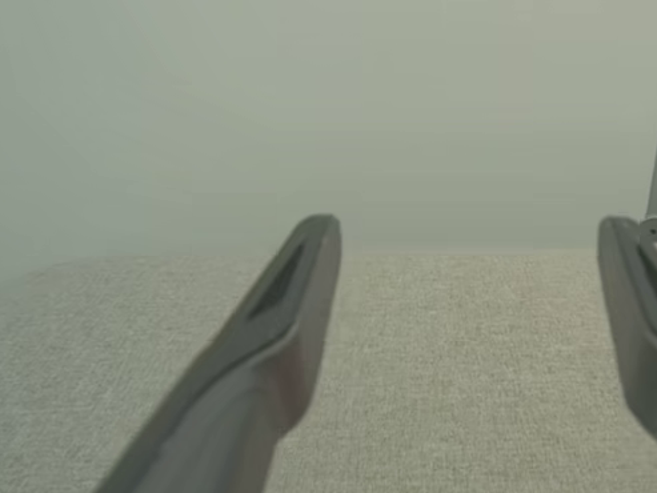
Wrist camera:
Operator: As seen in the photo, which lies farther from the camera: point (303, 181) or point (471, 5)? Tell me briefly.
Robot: The more distant is point (303, 181).
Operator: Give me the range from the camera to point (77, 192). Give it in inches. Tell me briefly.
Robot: It's 30.9 inches away.
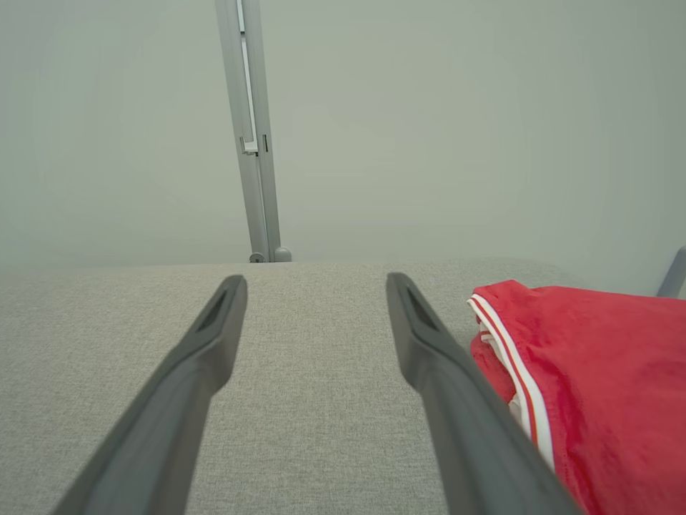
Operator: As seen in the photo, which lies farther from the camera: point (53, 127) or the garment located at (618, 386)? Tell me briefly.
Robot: The more distant is point (53, 127).
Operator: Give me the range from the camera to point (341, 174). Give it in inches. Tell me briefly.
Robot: It's 29.9 inches away.
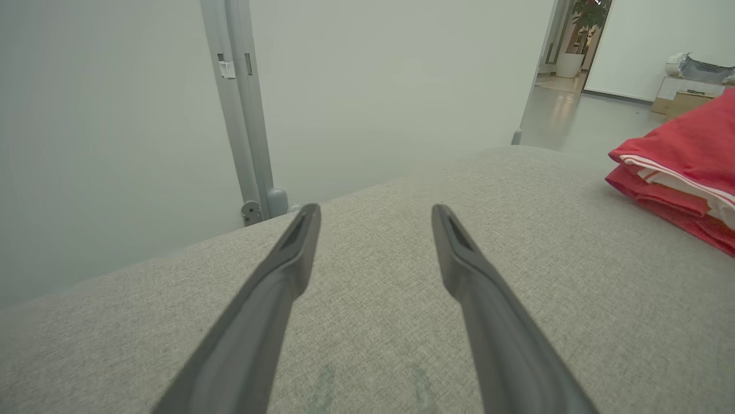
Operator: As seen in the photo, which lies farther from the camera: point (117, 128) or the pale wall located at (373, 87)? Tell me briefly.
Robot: The more distant is the pale wall located at (373, 87).
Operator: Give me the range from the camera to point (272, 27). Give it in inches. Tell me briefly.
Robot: It's 18.5 inches away.
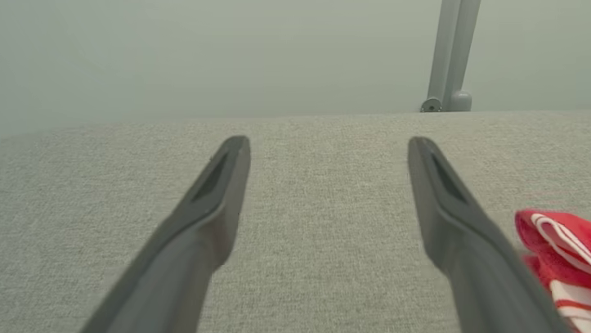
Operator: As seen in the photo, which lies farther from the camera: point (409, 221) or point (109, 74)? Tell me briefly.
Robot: The more distant is point (109, 74).
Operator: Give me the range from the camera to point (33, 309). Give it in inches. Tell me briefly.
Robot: It's 8.6 inches away.
